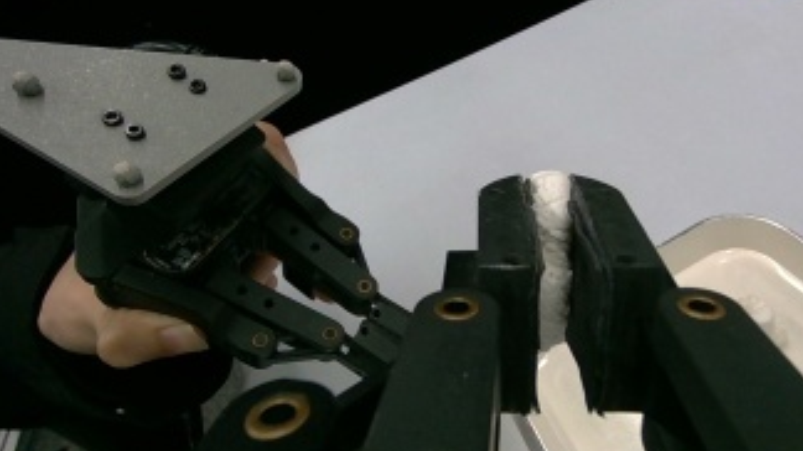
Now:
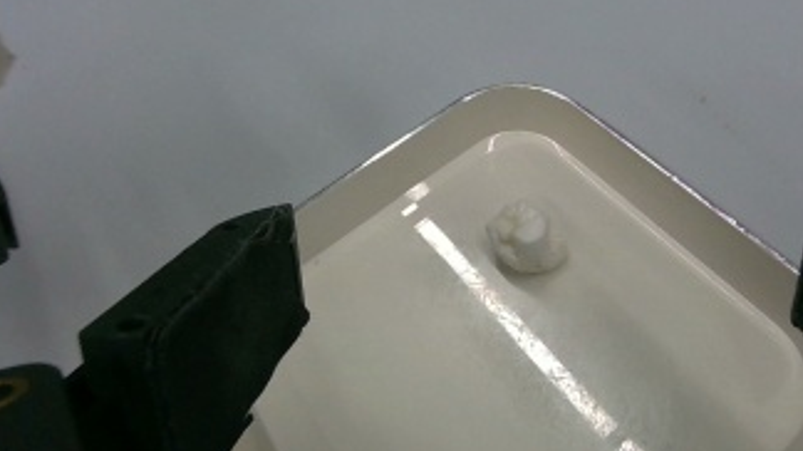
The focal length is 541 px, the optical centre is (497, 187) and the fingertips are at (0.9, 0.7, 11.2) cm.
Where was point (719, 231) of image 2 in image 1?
out of view
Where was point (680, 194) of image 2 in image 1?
out of view
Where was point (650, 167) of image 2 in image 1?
out of view
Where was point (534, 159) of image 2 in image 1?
[755, 270]
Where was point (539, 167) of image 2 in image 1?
[760, 275]
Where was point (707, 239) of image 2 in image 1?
out of view
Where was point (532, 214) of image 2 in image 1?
[763, 304]
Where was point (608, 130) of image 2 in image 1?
out of view
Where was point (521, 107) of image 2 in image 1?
[745, 232]
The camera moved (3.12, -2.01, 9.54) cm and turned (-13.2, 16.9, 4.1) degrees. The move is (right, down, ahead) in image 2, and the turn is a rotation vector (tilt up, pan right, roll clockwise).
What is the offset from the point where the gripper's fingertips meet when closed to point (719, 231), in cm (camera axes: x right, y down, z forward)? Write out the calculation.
Match in image 1: out of view, so can't triangulate
Depth by eye ≈ 15.7 cm
Right of the camera = (x - centre x) · depth / focal length = (719 - 497) · 15.7 / 541 = 6.4 cm
Down from the camera = (y - centre y) · depth / focal length = (231 - 187) · 15.7 / 541 = 1.3 cm
From the fingertips = (right, down, depth) - fingertips = (6.4, 1.3, 15.7) - (0.9, 0.7, 11.2) = (5.5, 0.6, 4.5) cm
Would closing now pinch that exact spot? no
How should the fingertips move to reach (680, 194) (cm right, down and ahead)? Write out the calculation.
Match in image 1: out of view, so can't triangulate
Depth by eye ≈ 16.3 cm
Right of the camera = (x - centre x) · depth / focal length = (680 - 497) · 16.3 / 541 = 5.5 cm
Down from the camera = (y - centre y) · depth / focal length = (194 - 187) · 16.3 / 541 = 0.2 cm
From the fingertips = (right, down, depth) - fingertips = (5.5, 0.2, 16.3) - (0.9, 0.7, 11.2) = (4.6, -0.5, 5.1) cm
Would closing now pinch that exact spot? no
